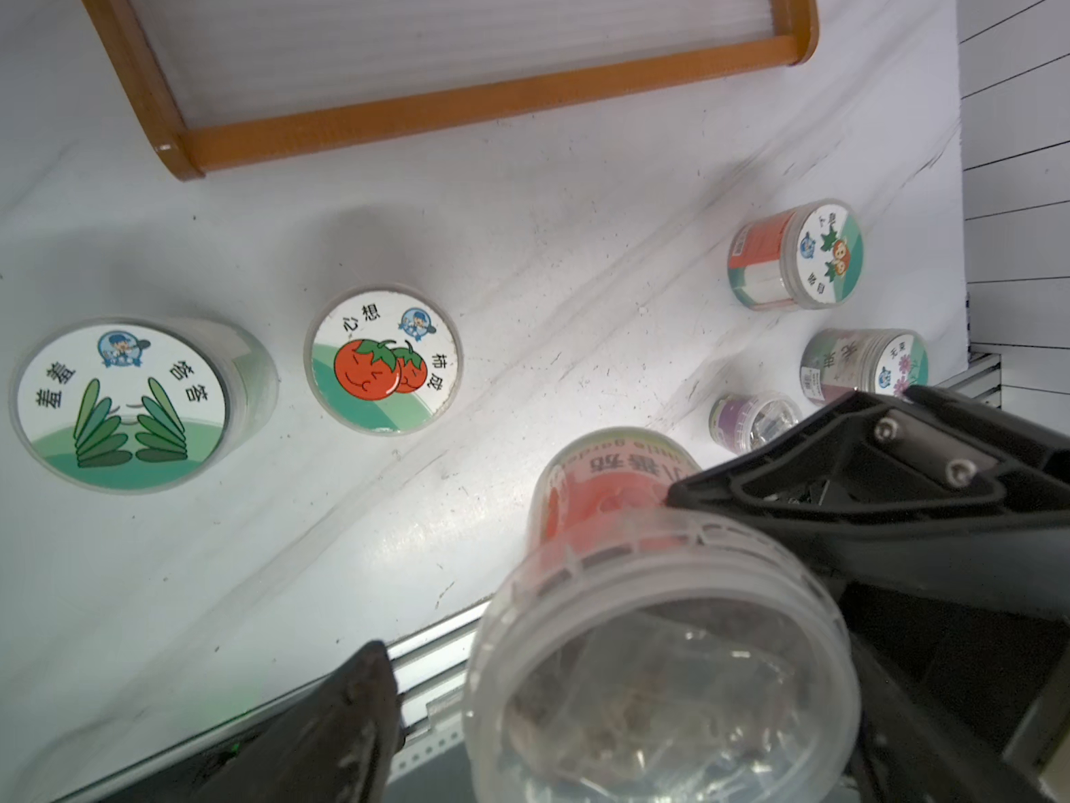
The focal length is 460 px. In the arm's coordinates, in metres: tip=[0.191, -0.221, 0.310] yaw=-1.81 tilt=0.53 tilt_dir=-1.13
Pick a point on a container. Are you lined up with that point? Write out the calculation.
Container: pixel (794, 254)
Where the gripper would land: (447, 414)
Gap right in the image ≈ 0.263 m
Gap up in the image ≈ 0.117 m
Image right, in the arm's axes = (cos(yaw), sin(yaw)) = (cos(-1.81), sin(-1.81)) = (-0.237, -0.972)
Image up, in the arm's axes = (-sin(yaw), cos(yaw)) = (0.972, -0.237)
Move = gap right · image right + gap up · image up = 0.263 · (-0.237, -0.972) + 0.117 · (0.972, -0.237) = (0.051, -0.283) m
Goal = tip + move = (0.191, -0.221) + (0.051, -0.283) = (0.242, -0.504) m
Length of the move = √(0.051² + (-0.283)²) = 0.288 m
Lined up (within 0.02 m)? 0.288 ≥ 0.02, so no
